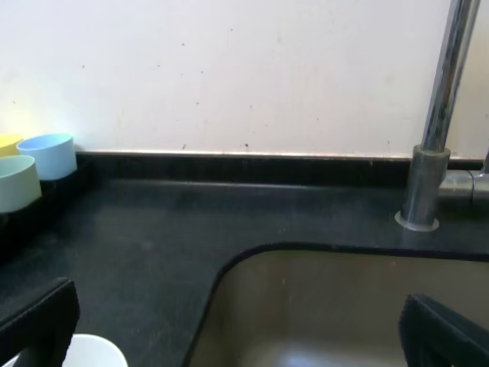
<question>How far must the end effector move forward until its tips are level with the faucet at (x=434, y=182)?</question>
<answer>Roughly 26.6 cm ahead of the tips.</answer>
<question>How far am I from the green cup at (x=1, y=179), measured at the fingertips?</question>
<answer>Approximately 42.0 cm.</answer>
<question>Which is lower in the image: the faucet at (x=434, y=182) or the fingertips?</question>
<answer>The fingertips are lower in the image.</answer>
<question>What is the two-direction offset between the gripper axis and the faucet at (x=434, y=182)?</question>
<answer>The alignment correction needed for the faucet at (x=434, y=182) in the end effector's frame is 21.8 cm to the right and 10.1 cm down.</answer>
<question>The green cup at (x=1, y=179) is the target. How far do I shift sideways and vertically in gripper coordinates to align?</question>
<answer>Go 29.4 cm to the left and 10.9 cm down.</answer>
